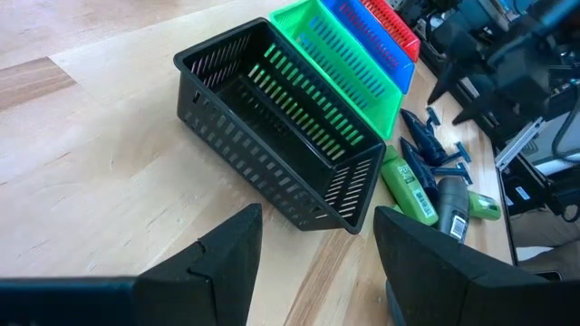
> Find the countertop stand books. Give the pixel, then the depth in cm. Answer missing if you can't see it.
missing
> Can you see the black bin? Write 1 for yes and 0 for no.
1
